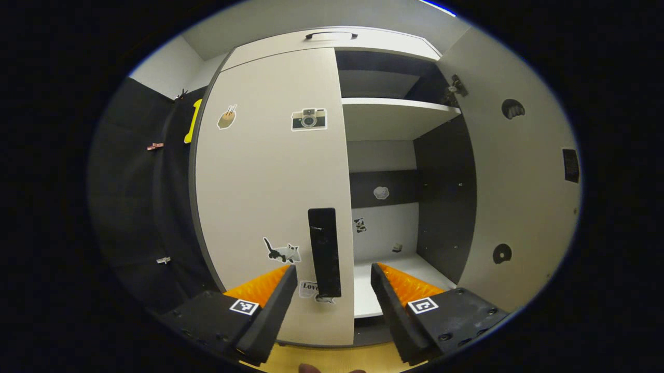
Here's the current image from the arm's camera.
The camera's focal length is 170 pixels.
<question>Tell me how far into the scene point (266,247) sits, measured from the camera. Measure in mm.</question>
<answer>222 millimetres</answer>
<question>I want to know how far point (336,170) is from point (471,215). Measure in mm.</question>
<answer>289 millimetres</answer>
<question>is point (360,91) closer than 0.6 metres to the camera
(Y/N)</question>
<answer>Y</answer>
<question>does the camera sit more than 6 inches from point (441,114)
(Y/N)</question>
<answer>Y</answer>
